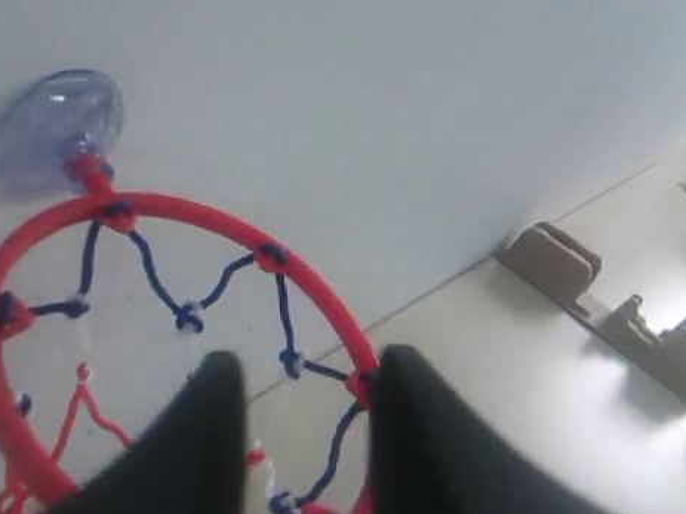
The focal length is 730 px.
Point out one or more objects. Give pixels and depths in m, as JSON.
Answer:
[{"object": "tan slotted rack", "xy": [639, 325], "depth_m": 0.740}]

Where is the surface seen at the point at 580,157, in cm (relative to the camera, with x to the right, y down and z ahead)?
(25.8, -10.9, 81.0)

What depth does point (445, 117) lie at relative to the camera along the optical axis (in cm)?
40.5

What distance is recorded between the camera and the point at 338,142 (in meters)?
0.32

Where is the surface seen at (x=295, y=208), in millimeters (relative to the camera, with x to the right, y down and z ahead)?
(-21, -22, 324)

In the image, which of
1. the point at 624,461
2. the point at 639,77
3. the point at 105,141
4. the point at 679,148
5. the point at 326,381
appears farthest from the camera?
the point at 679,148

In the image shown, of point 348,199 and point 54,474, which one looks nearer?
point 54,474

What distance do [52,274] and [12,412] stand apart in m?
0.09

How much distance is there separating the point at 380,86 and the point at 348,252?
0.13 metres

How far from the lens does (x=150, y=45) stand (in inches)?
7.48

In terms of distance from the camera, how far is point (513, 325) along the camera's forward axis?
69.8 centimetres

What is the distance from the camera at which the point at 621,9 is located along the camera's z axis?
0.55m

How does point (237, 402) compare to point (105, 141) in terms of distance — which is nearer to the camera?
point (237, 402)

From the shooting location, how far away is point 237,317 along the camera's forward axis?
362mm

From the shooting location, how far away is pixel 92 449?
0.31m

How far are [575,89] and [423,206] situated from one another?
207 millimetres

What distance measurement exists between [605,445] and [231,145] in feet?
1.57

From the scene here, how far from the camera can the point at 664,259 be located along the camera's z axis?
1037mm
